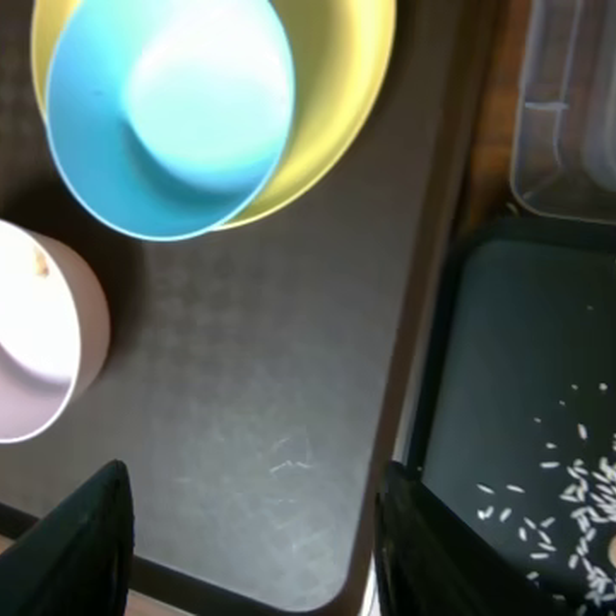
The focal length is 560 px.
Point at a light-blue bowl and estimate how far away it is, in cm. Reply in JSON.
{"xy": [170, 79], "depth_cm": 28.1}
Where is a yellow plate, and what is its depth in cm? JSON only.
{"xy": [341, 31], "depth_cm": 24.9}
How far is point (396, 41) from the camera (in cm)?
24.9
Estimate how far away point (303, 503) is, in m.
0.293
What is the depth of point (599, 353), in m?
0.237
